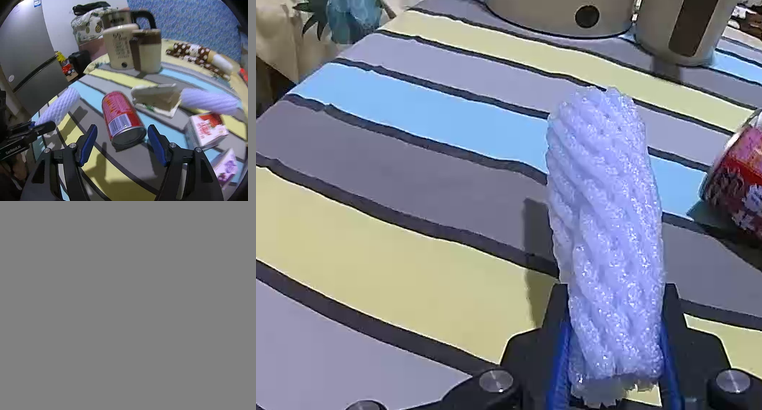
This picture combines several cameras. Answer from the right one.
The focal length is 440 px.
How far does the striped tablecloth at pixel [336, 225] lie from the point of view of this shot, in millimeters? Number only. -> 183
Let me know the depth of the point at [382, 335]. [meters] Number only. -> 0.15
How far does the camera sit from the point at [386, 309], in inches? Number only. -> 6
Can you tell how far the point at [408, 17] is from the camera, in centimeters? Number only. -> 33
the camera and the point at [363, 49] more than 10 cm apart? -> yep
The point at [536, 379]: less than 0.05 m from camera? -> nope
